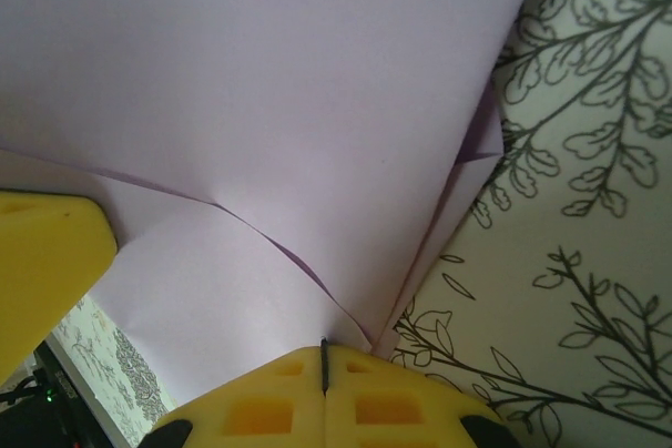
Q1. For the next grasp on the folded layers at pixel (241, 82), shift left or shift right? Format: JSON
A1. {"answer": "left"}

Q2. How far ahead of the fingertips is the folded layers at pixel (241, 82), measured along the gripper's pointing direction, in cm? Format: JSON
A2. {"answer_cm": 0.7}

